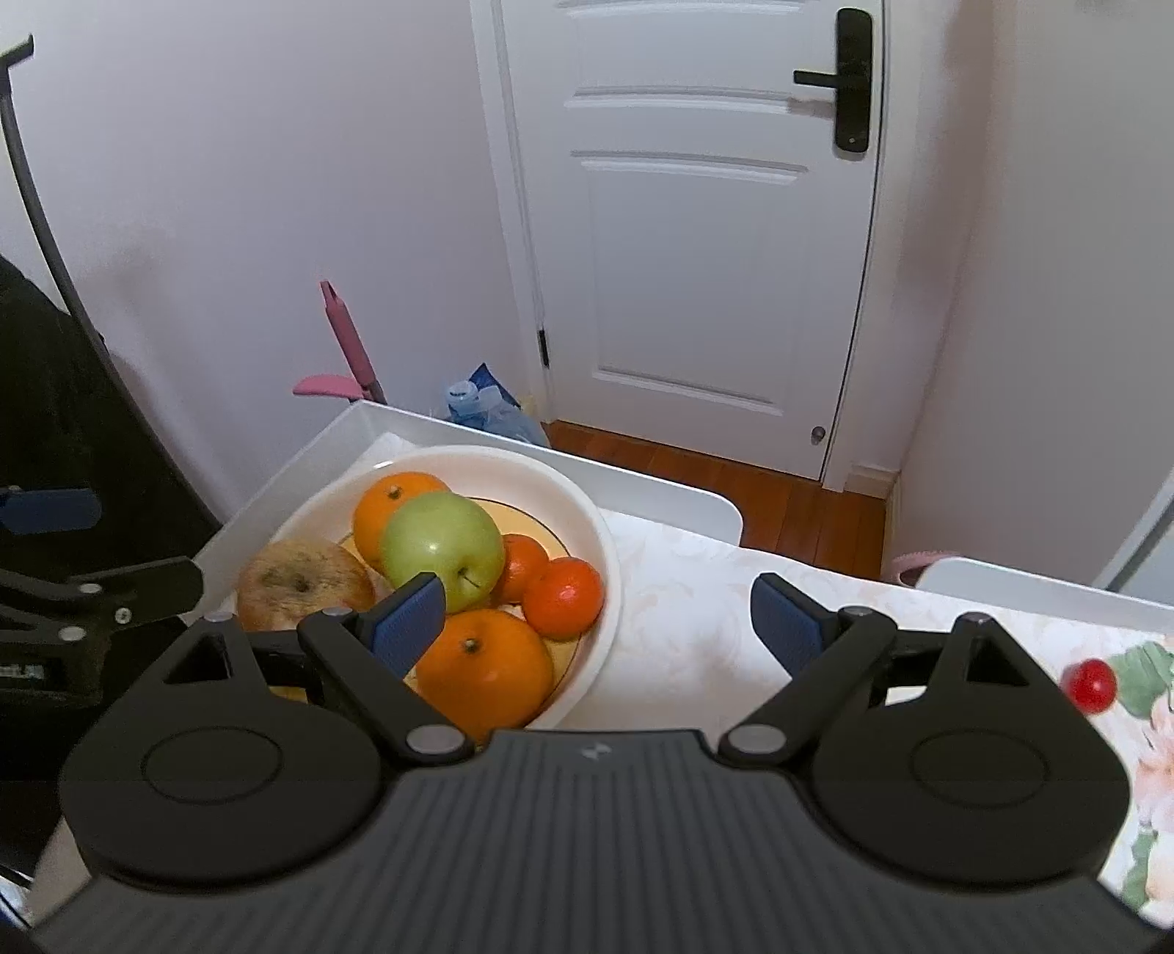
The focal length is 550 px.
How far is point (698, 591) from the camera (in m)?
0.28
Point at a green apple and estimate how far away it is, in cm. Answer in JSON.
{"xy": [442, 534], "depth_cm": 21.9}
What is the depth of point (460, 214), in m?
1.09
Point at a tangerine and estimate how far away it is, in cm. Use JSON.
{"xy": [564, 601], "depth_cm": 23.0}
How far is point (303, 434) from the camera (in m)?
0.85
